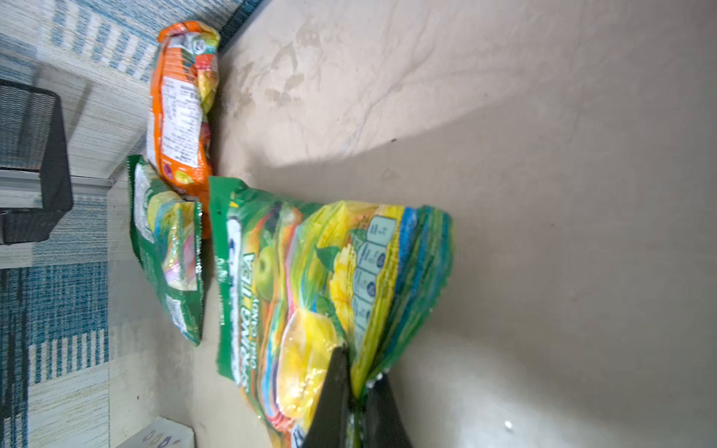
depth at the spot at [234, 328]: 0.145 m
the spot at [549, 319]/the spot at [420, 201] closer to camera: the spot at [549, 319]
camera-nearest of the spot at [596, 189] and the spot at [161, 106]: the spot at [596, 189]
